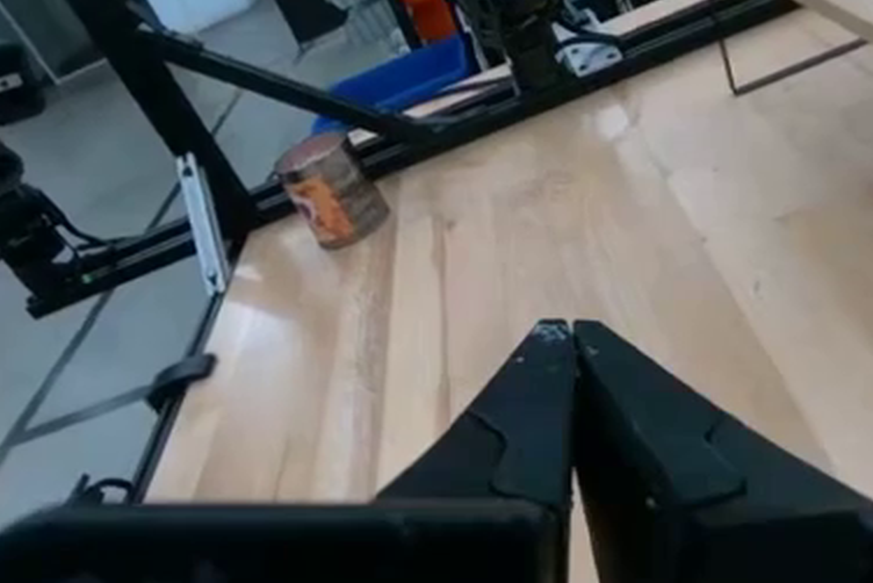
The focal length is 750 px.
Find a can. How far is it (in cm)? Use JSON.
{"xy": [335, 196], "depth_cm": 69.0}
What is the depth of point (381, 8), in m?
3.01
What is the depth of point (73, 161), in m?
4.61
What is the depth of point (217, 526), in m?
0.04
